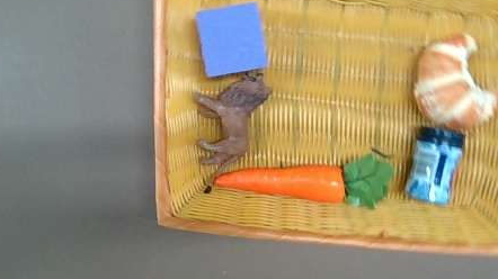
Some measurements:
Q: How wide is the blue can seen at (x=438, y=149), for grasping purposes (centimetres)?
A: 4
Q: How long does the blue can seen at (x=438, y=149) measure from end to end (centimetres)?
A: 8
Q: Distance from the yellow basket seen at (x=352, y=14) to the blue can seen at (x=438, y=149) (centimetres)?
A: 17
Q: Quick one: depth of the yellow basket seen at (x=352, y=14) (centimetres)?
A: 47
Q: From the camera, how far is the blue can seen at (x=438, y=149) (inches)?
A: 18
